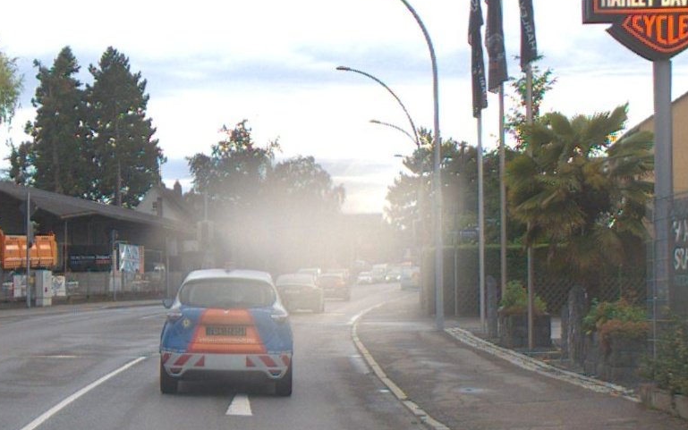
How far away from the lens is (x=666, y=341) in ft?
50.2

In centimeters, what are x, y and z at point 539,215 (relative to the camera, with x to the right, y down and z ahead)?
(318, 1, 2427)

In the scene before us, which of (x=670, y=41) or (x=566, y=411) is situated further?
(x=670, y=41)

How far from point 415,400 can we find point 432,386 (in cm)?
194

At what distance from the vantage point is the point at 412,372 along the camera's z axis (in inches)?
827

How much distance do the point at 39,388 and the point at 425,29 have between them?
1916 cm

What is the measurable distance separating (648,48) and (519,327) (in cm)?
941

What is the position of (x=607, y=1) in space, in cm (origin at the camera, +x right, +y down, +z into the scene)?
(324, -251, 1844)

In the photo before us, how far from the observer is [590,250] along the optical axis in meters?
24.1

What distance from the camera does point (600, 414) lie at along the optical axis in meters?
14.4

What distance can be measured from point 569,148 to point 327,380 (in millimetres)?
6303

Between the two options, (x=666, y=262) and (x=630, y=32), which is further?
(x=630, y=32)

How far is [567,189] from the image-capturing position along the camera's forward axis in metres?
24.5

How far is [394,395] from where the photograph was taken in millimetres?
17759

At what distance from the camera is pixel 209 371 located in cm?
1747

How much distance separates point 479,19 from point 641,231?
1003 cm

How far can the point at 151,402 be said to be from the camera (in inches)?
639

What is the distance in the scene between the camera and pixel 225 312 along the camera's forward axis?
17533mm

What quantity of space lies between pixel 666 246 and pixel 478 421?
2775 millimetres

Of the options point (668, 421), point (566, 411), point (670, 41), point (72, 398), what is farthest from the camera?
point (670, 41)

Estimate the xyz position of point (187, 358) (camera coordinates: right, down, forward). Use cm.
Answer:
(-190, 166, 1740)

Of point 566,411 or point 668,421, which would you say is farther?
point 566,411

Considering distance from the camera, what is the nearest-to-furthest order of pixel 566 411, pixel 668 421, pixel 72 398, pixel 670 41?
pixel 668 421
pixel 566 411
pixel 72 398
pixel 670 41
